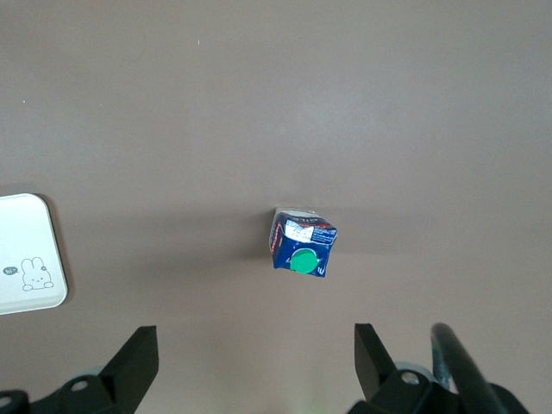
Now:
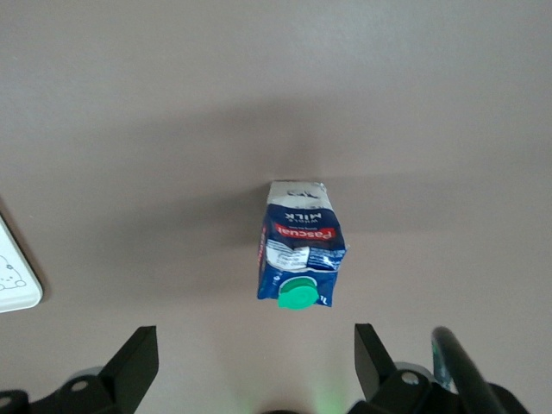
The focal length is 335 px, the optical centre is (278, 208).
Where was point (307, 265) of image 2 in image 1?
[311, 239]
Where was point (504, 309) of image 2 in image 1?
[452, 324]
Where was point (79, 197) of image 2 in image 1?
[122, 211]
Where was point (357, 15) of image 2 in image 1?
[342, 99]
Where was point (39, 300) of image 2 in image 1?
[62, 301]
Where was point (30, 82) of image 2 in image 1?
[107, 121]
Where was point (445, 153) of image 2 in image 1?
[401, 194]
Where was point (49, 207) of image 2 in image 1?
[94, 217]
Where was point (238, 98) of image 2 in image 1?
[258, 145]
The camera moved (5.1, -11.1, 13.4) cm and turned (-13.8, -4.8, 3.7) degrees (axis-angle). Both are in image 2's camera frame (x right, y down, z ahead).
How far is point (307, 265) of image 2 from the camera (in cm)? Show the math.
In image 1: (311, 239)
Lens distortion: small
Without the rotation = (311, 239) rotated by (13.8, 4.8, -3.7) degrees = (339, 155)
Shift in y = 155 − 265 = -110 px
Pixels from centre = 155 − 208 = -53 px
Depth = (focal length × move down − pixels from centre × move ahead) ÷ shift = (335 × (-11.1) − (-53) × 13.4) ÷ (-110) = (-3718.5 − (-710.2)) ÷ (-110) = -3008.3 ÷ (-110) = 27.3 cm
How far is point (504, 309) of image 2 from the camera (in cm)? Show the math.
In image 1: (452, 324)
Lens distortion: small
Without the rotation = (452, 324) rotated by (13.8, 4.8, -3.7) degrees = (484, 230)
Shift in y = 230 − 309 = -79 px
Pixels from centre = 230 − 208 = 22 px
Depth = (focal length × move down − pixels from centre × move ahead) ÷ shift = (335 × (-11.1) − 22 × 13.4) ÷ (-79) = (-3718.5 − 294.8) ÷ (-79) = -4013.3 ÷ (-79) = 50.8 cm
